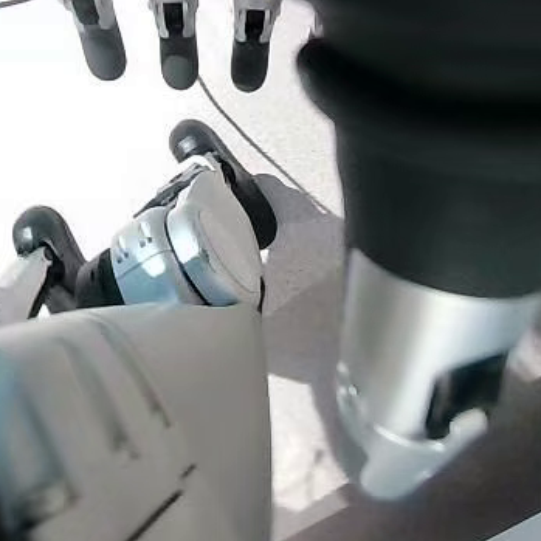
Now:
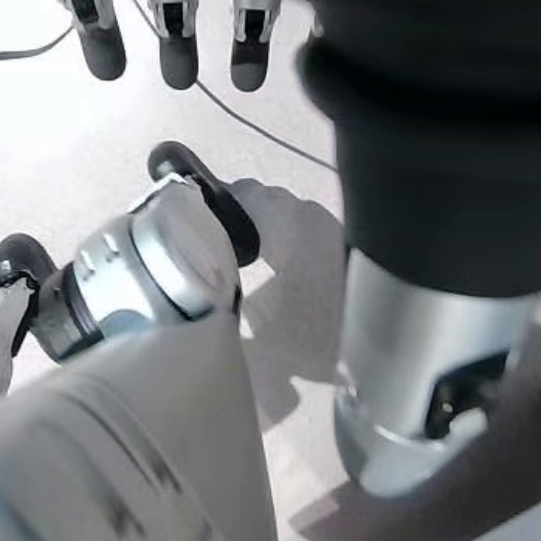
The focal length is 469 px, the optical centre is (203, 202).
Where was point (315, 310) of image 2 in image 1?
[329, 303]
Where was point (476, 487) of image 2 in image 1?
[488, 491]
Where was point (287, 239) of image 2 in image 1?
[303, 230]
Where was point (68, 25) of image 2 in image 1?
hidden
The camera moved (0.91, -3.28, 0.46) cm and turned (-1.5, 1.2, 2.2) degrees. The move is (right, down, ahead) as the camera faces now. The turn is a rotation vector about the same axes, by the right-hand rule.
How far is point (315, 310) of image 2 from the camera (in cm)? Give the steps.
Match in image 1: (329, 303)
Lens distortion: small
With the camera's turn undone = (329, 303) rotated by (1.5, -1.2, -2.2) degrees = (321, 285)
Shift in y = 285 - 310 = -25 px
Pixels from centre = 285 - 202 = 83 px
Depth = (focal length * move down - pixels from centre * move ahead) / shift = (469 * (-3.28) - 83 * 0.46) / (-25) = (-1538.32 - 38.18) / (-25) = -1576.5 / (-25) = 63.1 cm
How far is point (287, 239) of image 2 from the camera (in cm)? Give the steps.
Match in image 1: (303, 230)
Lens distortion: small
With the camera's turn undone = (303, 230) rotated by (1.5, -1.2, -2.2) degrees = (293, 214)
Shift in y = 214 - 239 = -25 px
Pixels from centre = 214 - 202 = 12 px
Depth = (focal length * move down - pixels from centre * move ahead) / shift = (469 * (-3.28) - 12 * 0.46) / (-25) = (-1538.32 - 5.52) / (-25) = -1543.84 / (-25) = 61.8 cm
